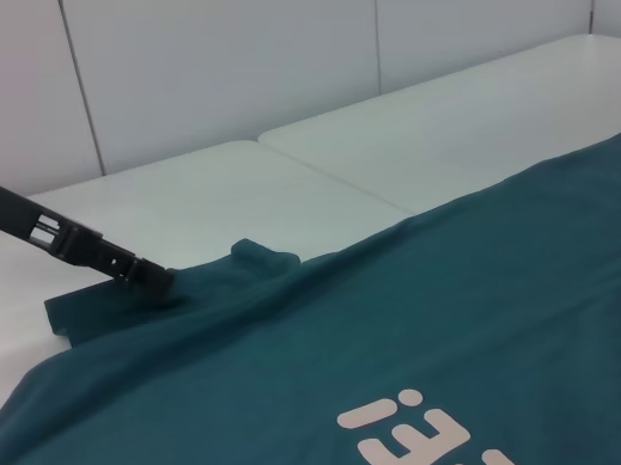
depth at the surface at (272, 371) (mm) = 445
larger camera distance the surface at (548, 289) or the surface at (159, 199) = surface at (159, 199)
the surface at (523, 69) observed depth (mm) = 1020
